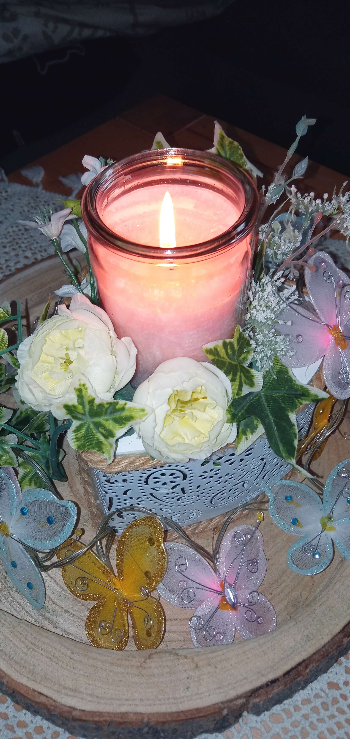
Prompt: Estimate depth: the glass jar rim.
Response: Its depth is about 44.7 cm.

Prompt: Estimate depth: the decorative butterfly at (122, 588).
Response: Its depth is about 45.4 cm.

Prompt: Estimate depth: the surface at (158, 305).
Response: Its depth is about 40.9 cm.

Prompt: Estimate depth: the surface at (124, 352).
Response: Its depth is about 41.2 cm.

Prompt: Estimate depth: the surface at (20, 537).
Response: Its depth is about 46.0 cm.

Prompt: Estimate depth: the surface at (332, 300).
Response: Its depth is about 46.1 cm.

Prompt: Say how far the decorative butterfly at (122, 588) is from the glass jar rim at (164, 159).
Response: 22.2 cm

